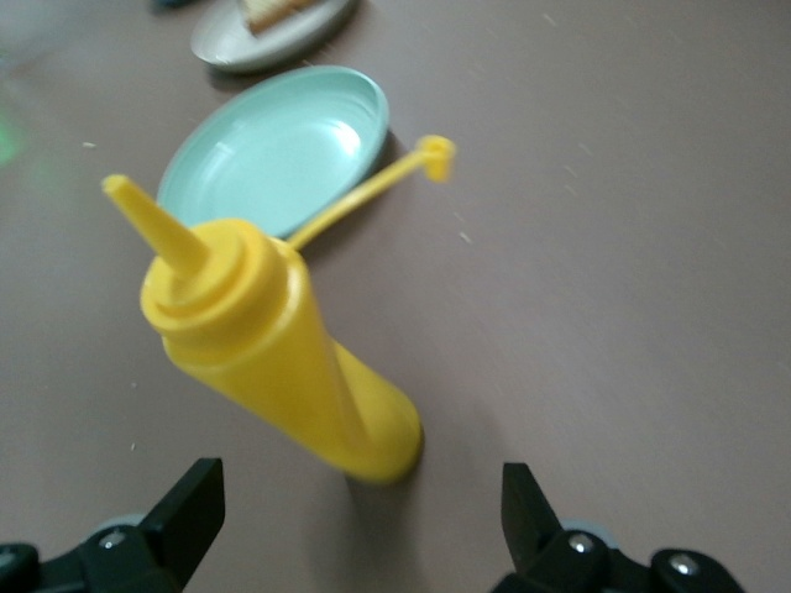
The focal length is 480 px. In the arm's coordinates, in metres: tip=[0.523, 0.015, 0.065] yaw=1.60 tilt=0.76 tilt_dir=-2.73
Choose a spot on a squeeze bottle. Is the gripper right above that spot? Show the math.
Squeeze bottle: at (226, 295)
Spot straight below the gripper: (426, 505)
Gap right in the picture ≈ -0.012 m
Gap up in the picture ≈ 0.032 m
Picture right, in the arm's axes = (cos(yaw), sin(yaw)) = (cos(1.60), sin(1.60)) = (-0.029, 1.000)
Picture up, in the arm's axes = (-sin(yaw), cos(yaw)) = (-1.000, -0.029)
Move = gap right × picture right + gap up × picture up = -0.012 × (-0.029, 1.000) + 0.032 × (-1.000, -0.029) = (-0.032, -0.013) m
New position = tip + move = (0.523, 0.015) + (-0.032, -0.013) = (0.491, 0.002) m
Distance to move = √((-0.032)² + (-0.013)²) = 0.035 m
Lined up (within 0.02 m)? 0.035 ≥ 0.02, so no
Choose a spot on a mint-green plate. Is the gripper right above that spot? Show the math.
Mint-green plate: at (300, 136)
Spot straight below the gripper: (426, 505)
Gap right in the picture ≈ -0.095 m
Gap up in the picture ≈ 0.298 m
Picture right, in the arm's axes = (cos(yaw), sin(yaw)) = (cos(1.60), sin(1.60)) = (-0.029, 1.000)
Picture up, in the arm's axes = (-sin(yaw), cos(yaw)) = (-1.000, -0.029)
Move = gap right × picture right + gap up × picture up = -0.095 × (-0.029, 1.000) + 0.298 × (-1.000, -0.029) = (-0.295, -0.104) m
New position = tip + move = (0.523, 0.015) + (-0.295, -0.104) = (0.228, -0.089) m
Distance to move = √((-0.295)² + (-0.104)²) = 0.313 m
Lined up (within 0.02 m)? 0.313 ≥ 0.02, so no
